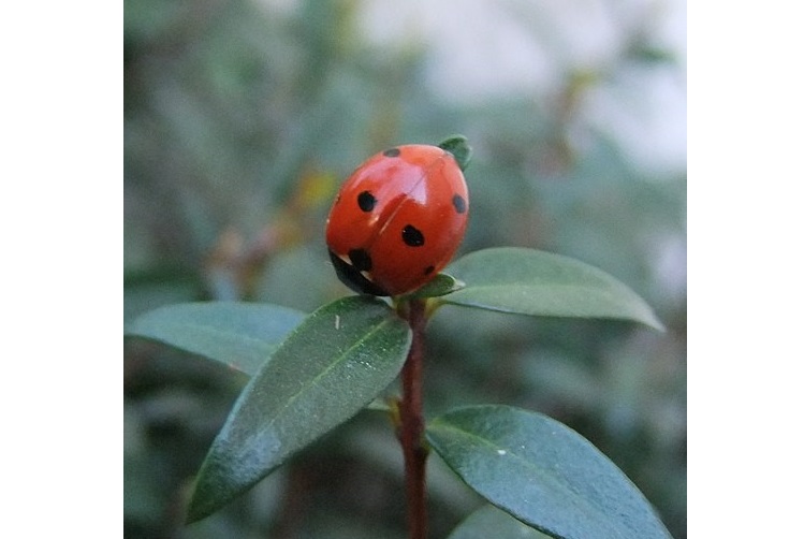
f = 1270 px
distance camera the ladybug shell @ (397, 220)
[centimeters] The ladybug shell @ (397, 220) has a depth from the camera of 5.0cm.
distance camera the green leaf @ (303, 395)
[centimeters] The green leaf @ (303, 395) has a depth from the camera of 4.6cm.
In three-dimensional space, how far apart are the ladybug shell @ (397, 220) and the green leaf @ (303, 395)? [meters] Measured point to point, the ladybug shell @ (397, 220) and the green leaf @ (303, 395) are 0.009m apart.
